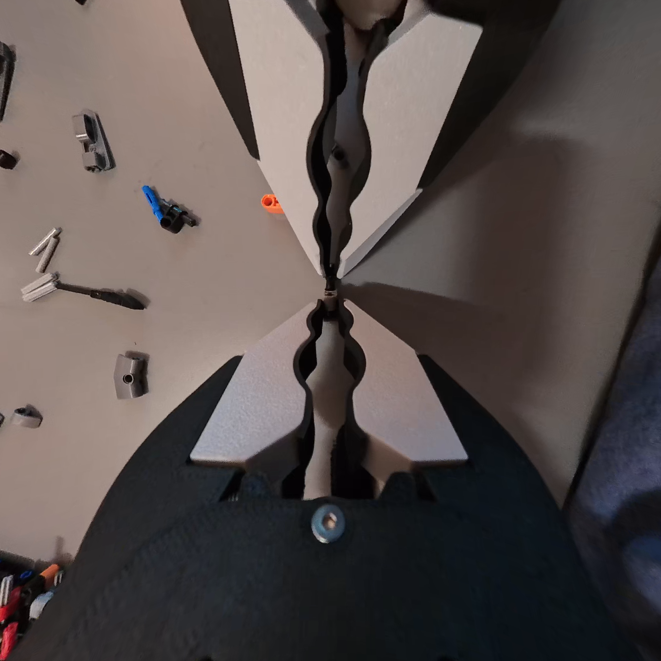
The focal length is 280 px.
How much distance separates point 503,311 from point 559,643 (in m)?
0.139

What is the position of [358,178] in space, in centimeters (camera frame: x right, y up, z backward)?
(1.1, 5.8, -10.6)

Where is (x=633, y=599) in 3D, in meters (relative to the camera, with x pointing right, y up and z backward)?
(0.137, -0.122, -0.125)

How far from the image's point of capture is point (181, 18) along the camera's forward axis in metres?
0.162

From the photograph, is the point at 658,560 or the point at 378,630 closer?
the point at 378,630

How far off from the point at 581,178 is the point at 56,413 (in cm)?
33.5

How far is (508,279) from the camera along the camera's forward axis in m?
0.149

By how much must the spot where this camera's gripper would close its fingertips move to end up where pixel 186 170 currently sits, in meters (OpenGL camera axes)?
(-0.086, 0.079, -0.013)

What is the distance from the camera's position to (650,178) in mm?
140

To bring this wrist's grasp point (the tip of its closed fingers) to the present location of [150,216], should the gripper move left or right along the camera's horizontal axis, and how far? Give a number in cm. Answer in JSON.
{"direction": "left", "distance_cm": 10.9}

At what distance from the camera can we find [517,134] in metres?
0.146

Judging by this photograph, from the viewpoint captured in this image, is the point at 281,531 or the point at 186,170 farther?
the point at 186,170

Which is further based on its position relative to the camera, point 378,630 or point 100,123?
point 100,123

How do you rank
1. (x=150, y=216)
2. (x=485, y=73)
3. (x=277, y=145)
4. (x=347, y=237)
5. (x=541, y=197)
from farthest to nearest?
(x=150, y=216), (x=541, y=197), (x=347, y=237), (x=277, y=145), (x=485, y=73)

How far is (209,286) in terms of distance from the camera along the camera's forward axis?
0.545ft

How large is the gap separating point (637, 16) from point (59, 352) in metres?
0.370

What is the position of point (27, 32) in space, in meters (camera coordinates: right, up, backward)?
(-0.187, 0.184, -0.171)

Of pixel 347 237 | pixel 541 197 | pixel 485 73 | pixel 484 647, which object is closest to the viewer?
pixel 484 647

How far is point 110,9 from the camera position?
0.543 feet

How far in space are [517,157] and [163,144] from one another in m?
0.200

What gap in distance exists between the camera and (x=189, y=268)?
16.7cm

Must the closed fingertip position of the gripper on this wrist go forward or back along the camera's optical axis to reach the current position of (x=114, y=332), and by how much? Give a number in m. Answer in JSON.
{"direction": "forward", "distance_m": 0.021}

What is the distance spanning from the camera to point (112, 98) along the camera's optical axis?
0.550 ft

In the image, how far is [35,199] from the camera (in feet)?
0.574

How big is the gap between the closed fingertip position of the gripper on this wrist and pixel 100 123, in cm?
17.9

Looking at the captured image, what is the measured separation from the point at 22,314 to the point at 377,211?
231mm

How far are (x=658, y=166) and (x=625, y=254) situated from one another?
0.046 m
